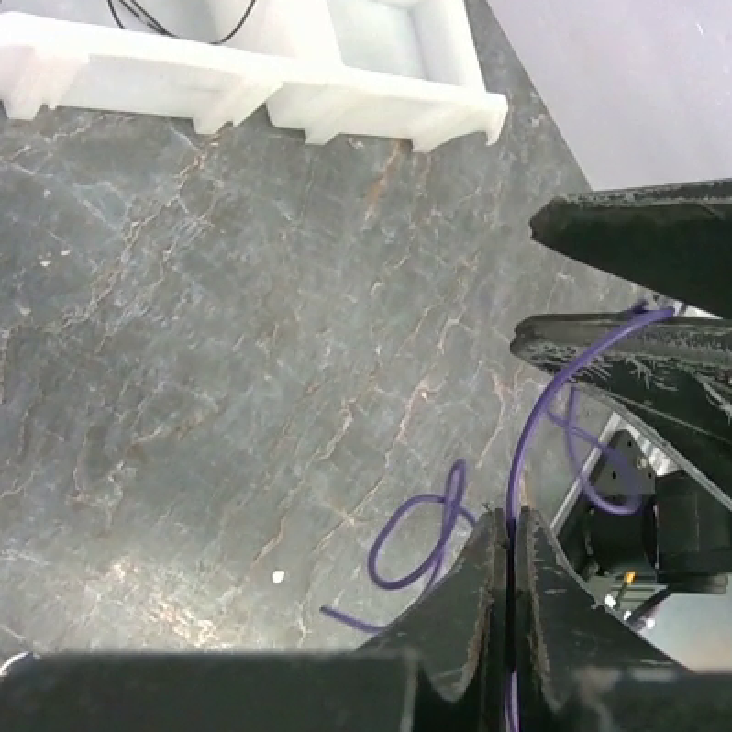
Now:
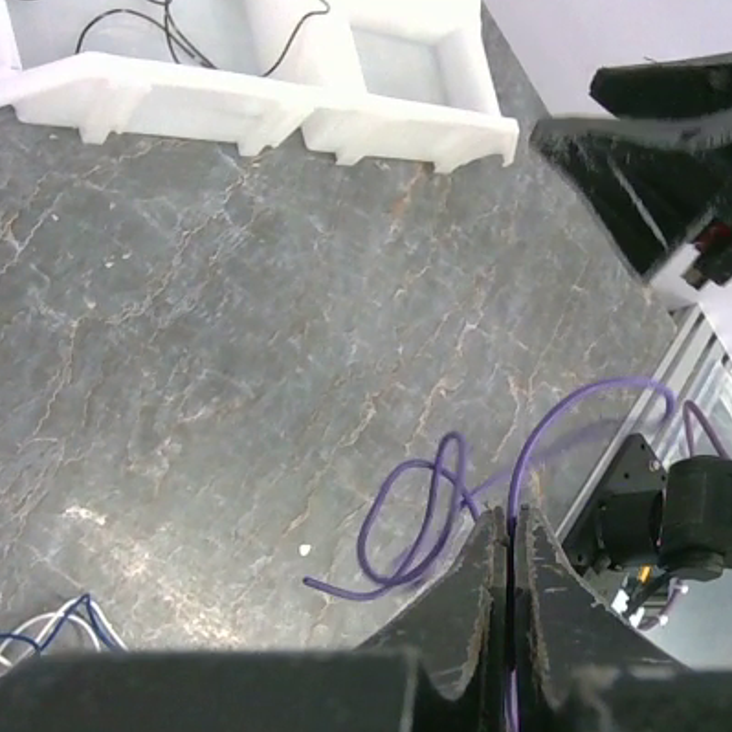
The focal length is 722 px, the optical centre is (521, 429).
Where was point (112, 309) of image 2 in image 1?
[51, 315]
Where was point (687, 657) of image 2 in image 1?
on the gripper
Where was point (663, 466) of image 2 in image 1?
[649, 463]
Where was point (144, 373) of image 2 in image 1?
[90, 388]
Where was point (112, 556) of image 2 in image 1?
[59, 602]
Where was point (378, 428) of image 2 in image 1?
[356, 438]
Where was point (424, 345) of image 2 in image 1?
[404, 344]
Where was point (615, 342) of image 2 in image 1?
hidden
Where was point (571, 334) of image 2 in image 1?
hidden
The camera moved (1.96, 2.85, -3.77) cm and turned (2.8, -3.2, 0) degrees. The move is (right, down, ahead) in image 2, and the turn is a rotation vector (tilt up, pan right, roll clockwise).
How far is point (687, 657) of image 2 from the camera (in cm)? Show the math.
Same point in image 1: it moves with the camera, so can't triangulate
Depth ≈ 7.3 cm
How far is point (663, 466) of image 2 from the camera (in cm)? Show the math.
Same point in image 1: (649, 463)
Lens distortion: small
Without the rotation = (649, 463) rotated by (-2.8, 3.2, 0) degrees = (692, 499)
Parallax in y = 499 - 466 = 33 px
Pixels from centre = 499 - 429 = 70 px
Depth = (focal length * move down - pixels from centre * move ahead) / parallax = (722 * 2.85 - 70 * (-3.77)) / 33 = (2057.7 - (-263.9)) / 33 = 2321.6 / 33 = 70.4 cm
